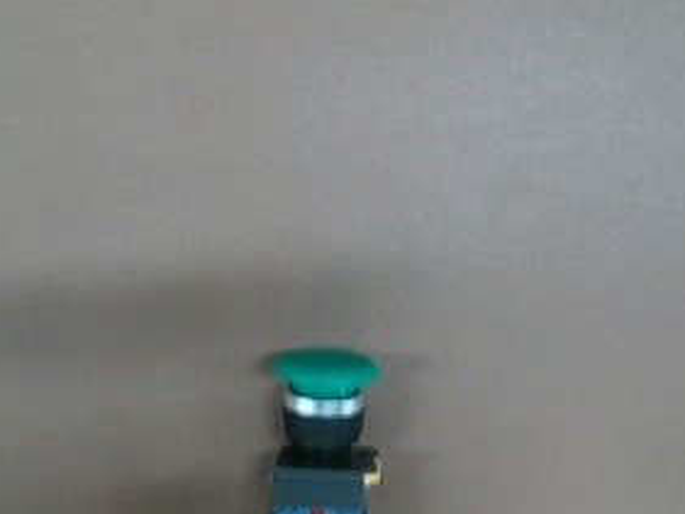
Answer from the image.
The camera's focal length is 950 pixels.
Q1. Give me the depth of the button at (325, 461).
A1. Its depth is about 33.1 centimeters.

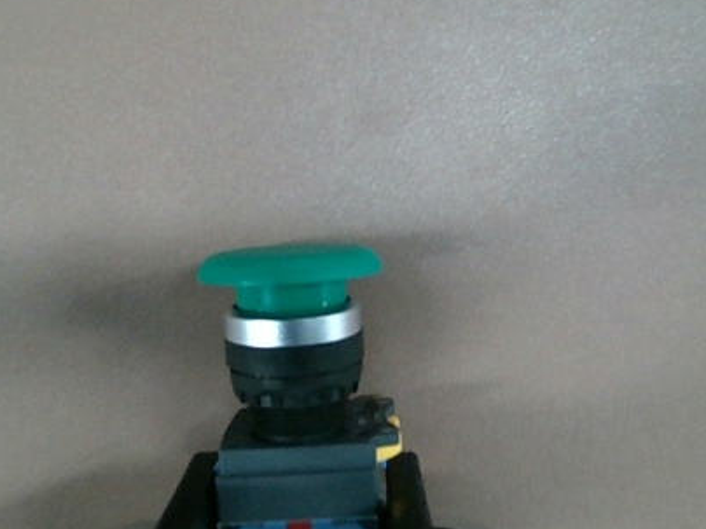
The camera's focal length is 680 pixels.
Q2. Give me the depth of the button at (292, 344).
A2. Its depth is about 13.1 centimeters.

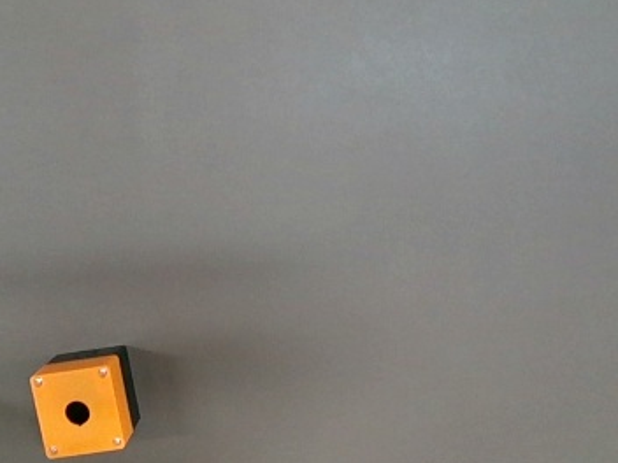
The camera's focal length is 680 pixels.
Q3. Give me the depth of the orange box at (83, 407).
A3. Its depth is about 59.5 centimeters.

